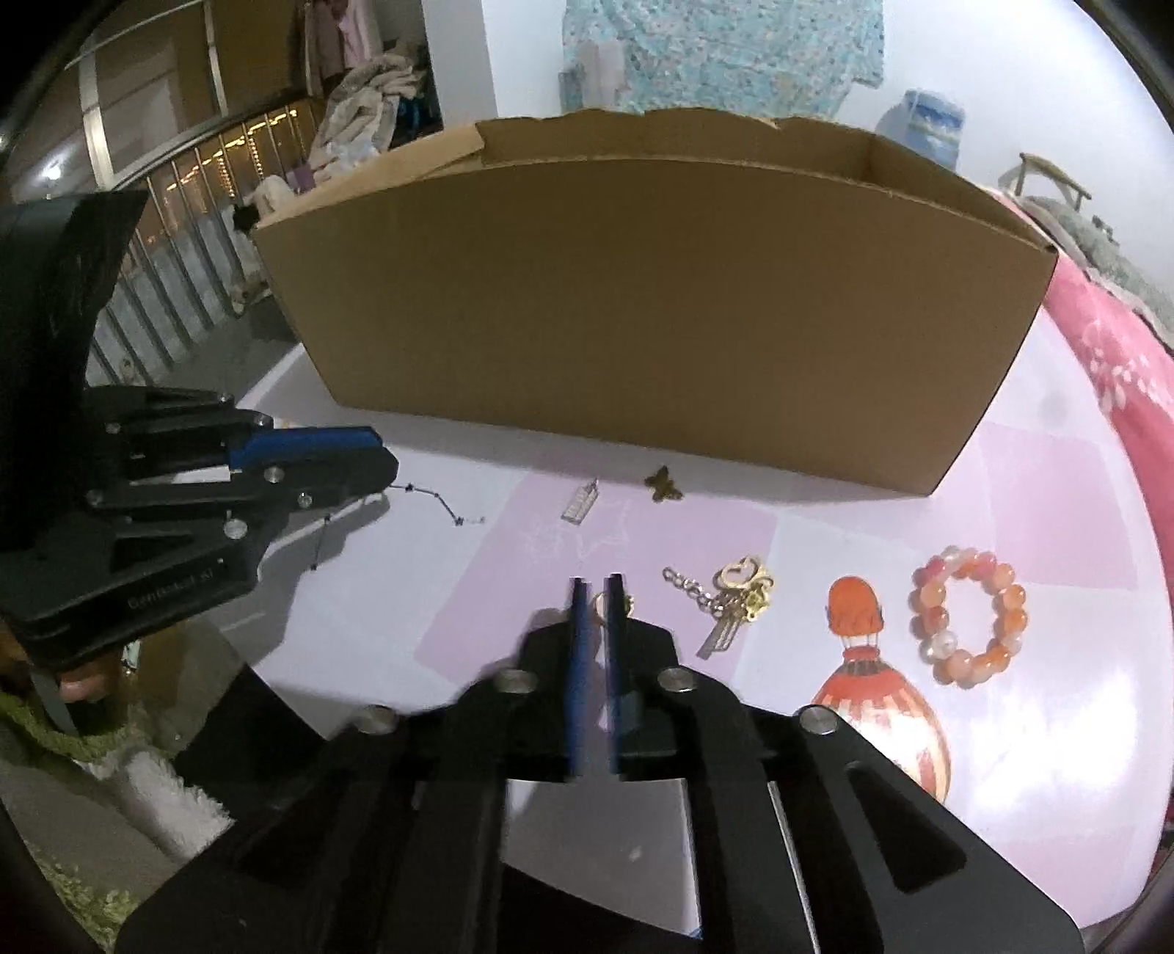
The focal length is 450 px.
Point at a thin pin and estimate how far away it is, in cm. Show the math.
Location: (585, 498)
Edge pixels: (570, 522), (596, 478)
Size in pixels = sqrt((596 - 570)**2 + (522 - 478)**2) = 51 px
Physical size ~ 1.9 cm
Depth = focal length * physical size / size in pixels = 450 * 1.9 / 51 = 16.8 cm
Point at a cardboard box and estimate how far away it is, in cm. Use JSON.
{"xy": [792, 293], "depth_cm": 10.4}
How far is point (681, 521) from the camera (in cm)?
15.4
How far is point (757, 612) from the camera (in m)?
0.133
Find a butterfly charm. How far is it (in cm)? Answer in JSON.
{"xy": [662, 485], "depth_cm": 16.4}
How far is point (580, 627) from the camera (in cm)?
10.2
